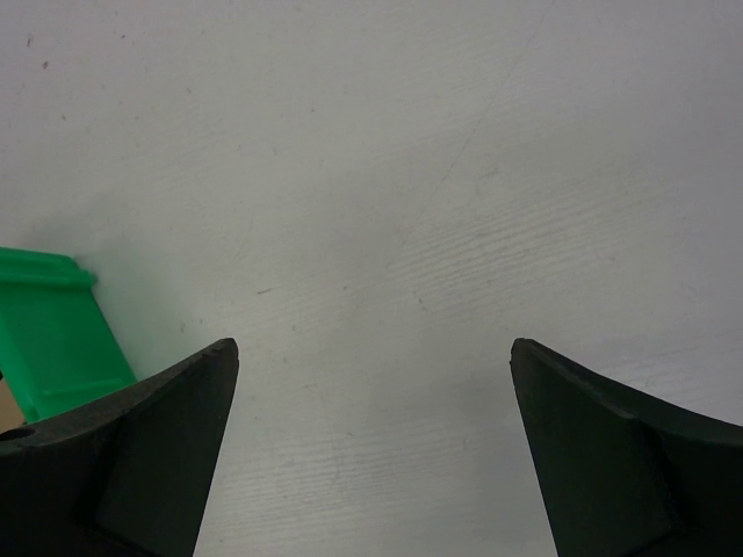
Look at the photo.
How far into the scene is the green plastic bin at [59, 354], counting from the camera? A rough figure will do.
Around 25 cm.

